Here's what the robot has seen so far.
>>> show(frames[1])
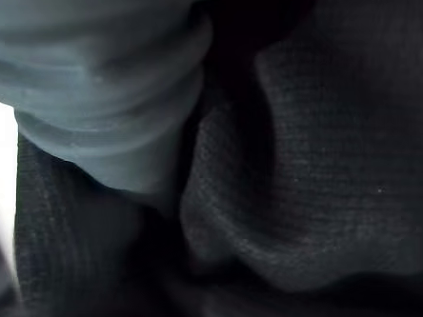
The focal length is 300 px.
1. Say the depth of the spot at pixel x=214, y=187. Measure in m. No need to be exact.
0.06 metres
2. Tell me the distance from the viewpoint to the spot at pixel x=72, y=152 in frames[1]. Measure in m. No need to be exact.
0.06 metres
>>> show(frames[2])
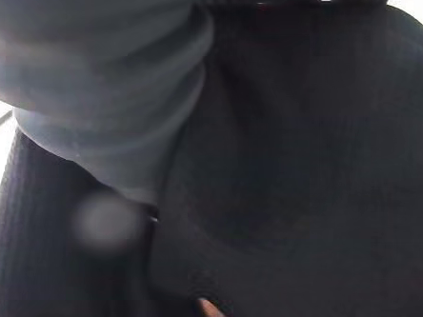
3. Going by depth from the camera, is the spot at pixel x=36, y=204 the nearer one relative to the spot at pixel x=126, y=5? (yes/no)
no
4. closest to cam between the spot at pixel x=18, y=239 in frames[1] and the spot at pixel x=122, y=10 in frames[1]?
the spot at pixel x=122, y=10 in frames[1]
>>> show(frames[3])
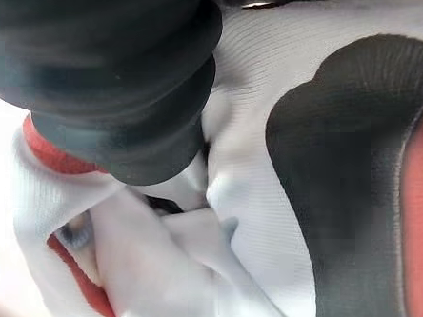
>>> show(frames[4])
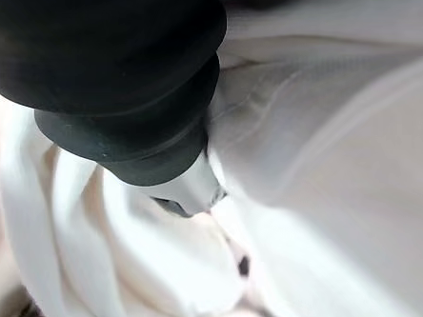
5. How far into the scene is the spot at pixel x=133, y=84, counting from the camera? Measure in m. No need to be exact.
0.05 metres
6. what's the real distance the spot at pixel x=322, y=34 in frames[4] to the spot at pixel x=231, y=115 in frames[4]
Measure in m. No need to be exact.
0.03 metres
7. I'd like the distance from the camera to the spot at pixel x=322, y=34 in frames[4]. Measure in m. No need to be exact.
0.07 metres
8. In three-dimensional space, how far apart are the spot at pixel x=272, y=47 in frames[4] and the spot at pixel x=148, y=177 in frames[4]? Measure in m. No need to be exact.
0.04 metres
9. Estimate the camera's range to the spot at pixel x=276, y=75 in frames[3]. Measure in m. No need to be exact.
0.07 metres
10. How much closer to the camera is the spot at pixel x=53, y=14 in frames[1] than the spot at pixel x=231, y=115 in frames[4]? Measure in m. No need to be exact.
0.03 metres
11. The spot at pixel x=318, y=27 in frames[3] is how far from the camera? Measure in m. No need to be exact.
0.07 metres
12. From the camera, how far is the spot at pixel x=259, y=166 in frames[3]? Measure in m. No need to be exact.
0.07 metres
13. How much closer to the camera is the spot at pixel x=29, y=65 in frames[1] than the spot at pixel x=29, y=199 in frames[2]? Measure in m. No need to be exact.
0.02 metres
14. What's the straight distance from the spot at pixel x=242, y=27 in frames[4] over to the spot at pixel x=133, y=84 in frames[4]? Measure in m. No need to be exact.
0.03 metres
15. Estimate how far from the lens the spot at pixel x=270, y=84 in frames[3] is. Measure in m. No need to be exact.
0.07 metres
